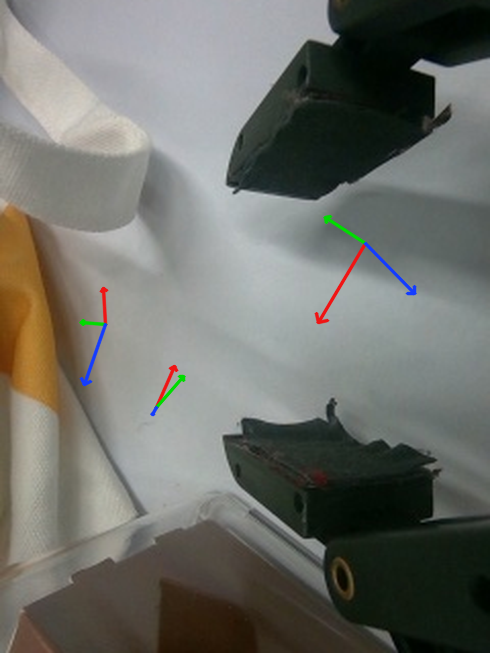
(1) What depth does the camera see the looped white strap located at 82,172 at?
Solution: It's 119 millimetres away.
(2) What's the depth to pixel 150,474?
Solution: Somewhere near 137 millimetres.
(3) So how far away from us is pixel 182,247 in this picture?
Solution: 139 millimetres, roughly.
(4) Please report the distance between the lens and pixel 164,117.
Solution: The depth is 148 millimetres.
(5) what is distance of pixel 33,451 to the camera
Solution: I'd say 122 millimetres.
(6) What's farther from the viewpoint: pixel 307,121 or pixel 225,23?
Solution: Pixel 225,23 is the more distant one.
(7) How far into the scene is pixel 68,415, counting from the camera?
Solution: About 142 millimetres from the camera.
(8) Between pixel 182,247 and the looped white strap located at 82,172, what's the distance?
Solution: Close to 35 millimetres.
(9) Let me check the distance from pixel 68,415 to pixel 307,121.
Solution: About 114 millimetres apart.
